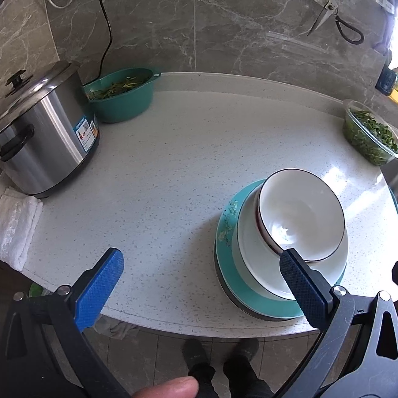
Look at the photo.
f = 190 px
- the teal floral plate at pixel (x=225, y=226) camera range (cm): 22.9
- the white plate at pixel (x=256, y=266) distance to camera (cm): 17.6
- the point at (x=261, y=271) z distance from camera (cm): 17.3
- distance camera to the point at (x=236, y=243) (cm): 19.6
